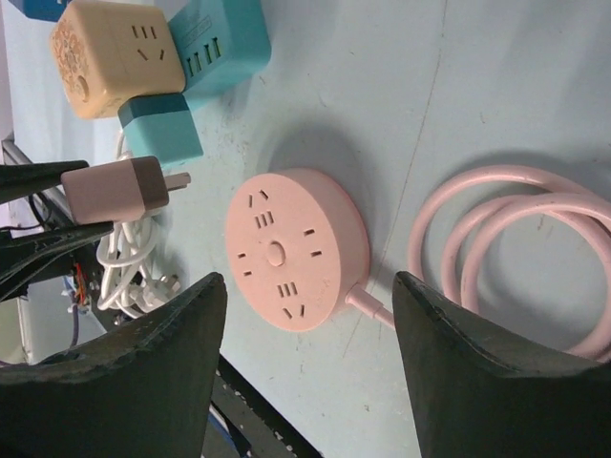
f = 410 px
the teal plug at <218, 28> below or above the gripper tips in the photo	Above.
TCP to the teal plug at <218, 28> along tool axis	0.168 meters.
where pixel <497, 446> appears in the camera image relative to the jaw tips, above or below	Below.
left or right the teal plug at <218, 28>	Left.
